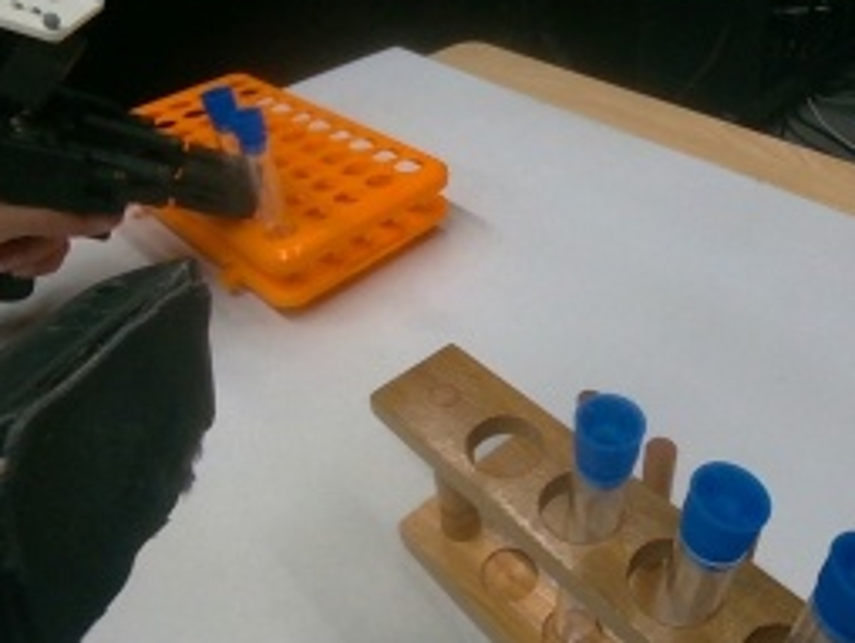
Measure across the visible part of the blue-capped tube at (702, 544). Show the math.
Actual span ≈ 1.4 cm
Edges: (677, 537), (745, 557)
Span in pixels = √((745 - 677)² + (557 - 537)²) = 71 px
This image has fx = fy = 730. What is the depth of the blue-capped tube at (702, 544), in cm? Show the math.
Distance from the camera = focal length × actual span / span in pixels = 730 × 1.4 / 71 = 14.4 cm
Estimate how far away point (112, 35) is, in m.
1.134
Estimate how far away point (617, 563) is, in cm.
18.0
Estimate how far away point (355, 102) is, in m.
0.625
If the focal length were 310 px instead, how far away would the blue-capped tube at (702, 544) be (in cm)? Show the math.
Distance from the camera = focal length × actual span / span in pixels = 310 × 1.4 / 71 = 6.1 cm
